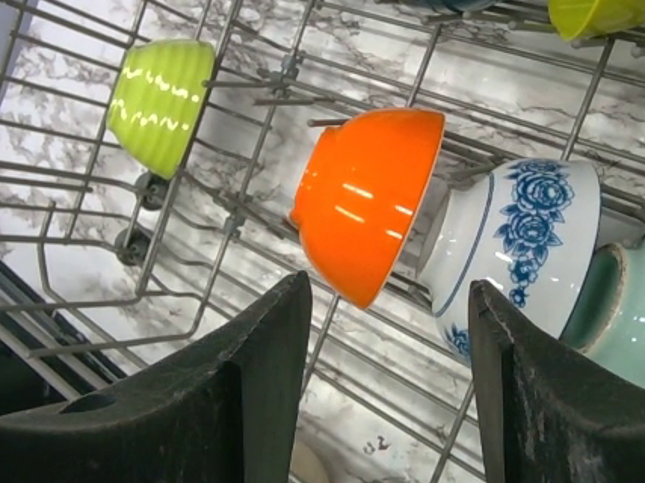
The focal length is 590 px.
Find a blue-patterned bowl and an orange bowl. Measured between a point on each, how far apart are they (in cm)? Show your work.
Blue-patterned bowl: at (517, 249), depth ≈ 24.4 cm
Orange bowl: at (367, 199), depth ≈ 28.3 cm
Offset in the image plane ≈ 6.8 cm
Depth offset = 28.3 − 24.4 = 3.9 cm
Distance = √(offset in the image plane² + depth offset²) = √(6.8² + 3.9²) = 7.8 cm
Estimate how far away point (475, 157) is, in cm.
40.0
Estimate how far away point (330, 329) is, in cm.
43.6
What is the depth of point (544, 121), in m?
0.380
